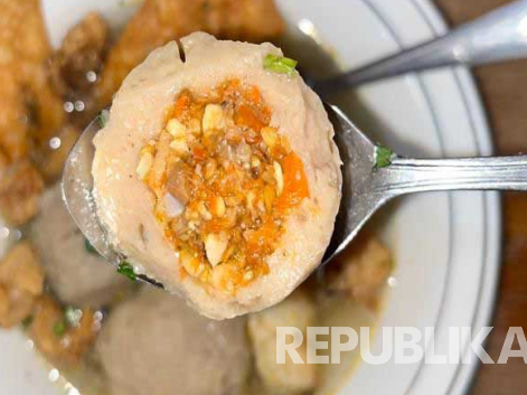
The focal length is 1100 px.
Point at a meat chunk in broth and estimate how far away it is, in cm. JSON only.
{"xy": [15, 284], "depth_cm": 29.9}
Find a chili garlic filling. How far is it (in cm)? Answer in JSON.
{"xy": [222, 184], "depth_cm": 23.8}
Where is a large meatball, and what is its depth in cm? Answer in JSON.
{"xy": [219, 175], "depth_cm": 23.8}
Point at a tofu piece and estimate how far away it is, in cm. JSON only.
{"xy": [267, 346], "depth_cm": 30.6}
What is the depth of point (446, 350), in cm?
28.7
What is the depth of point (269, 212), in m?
0.241
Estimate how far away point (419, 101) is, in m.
0.287
